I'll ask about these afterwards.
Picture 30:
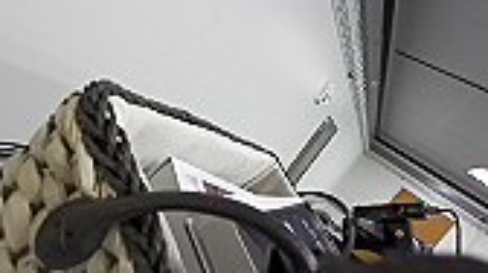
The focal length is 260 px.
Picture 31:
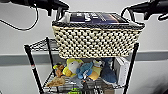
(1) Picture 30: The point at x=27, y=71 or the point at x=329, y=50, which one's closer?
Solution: the point at x=27, y=71
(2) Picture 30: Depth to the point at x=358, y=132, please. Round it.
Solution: 279 centimetres
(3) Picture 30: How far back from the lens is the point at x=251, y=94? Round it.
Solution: 94 centimetres
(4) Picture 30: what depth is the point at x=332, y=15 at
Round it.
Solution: 104 centimetres
